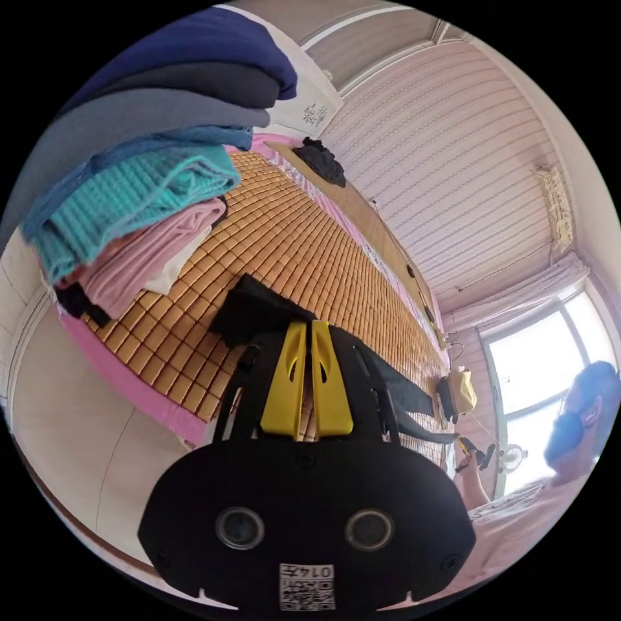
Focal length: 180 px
Tell me whether the surface at 348,195 is closer to the camera than the surface at 303,251. Write 1 for yes and 0 for no.
=> 0
How far off is the surface at 229,281 from whoever took this picture?
=> 34.1 centimetres
Judging from the image, how far is the surface at 312,294 from the surface at 229,281?
=> 22.7 centimetres
Between the surface at 286,292 and the surface at 261,195, which is further from where the shot was taken?
=> the surface at 261,195
